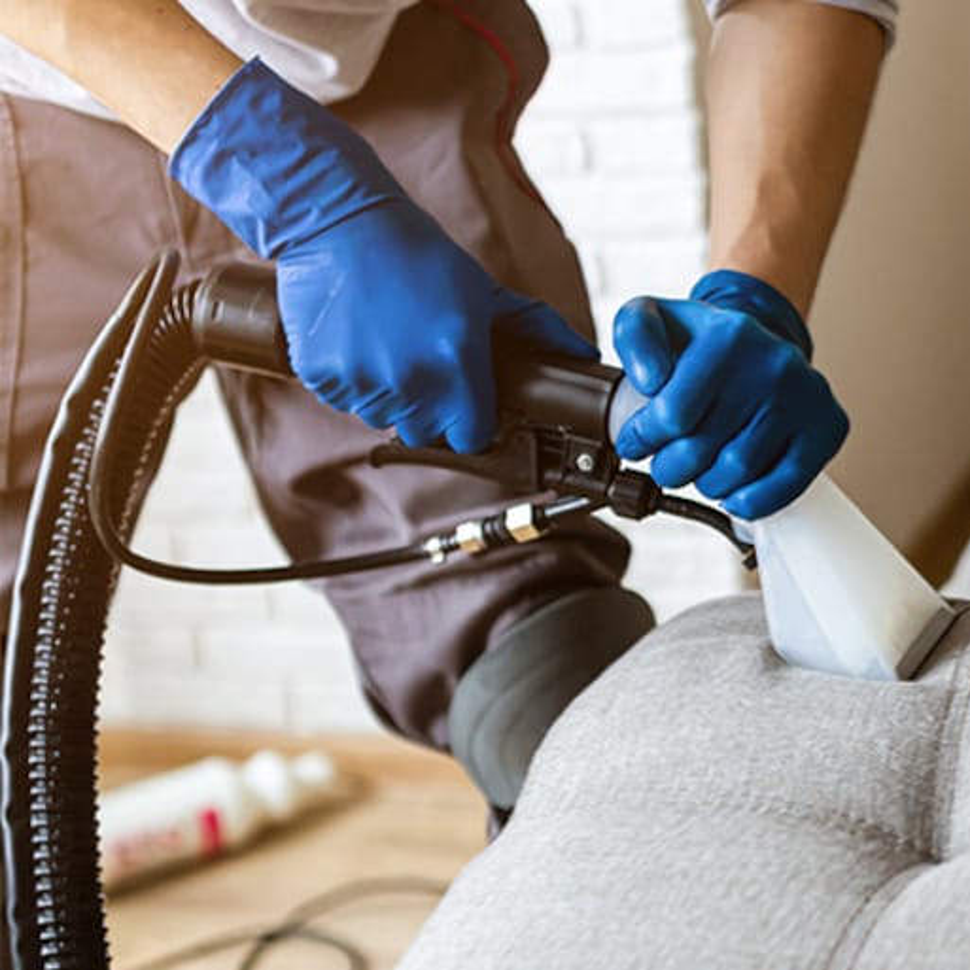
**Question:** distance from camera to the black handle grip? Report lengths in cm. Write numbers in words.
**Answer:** One hundred thirty-eight centimetres.

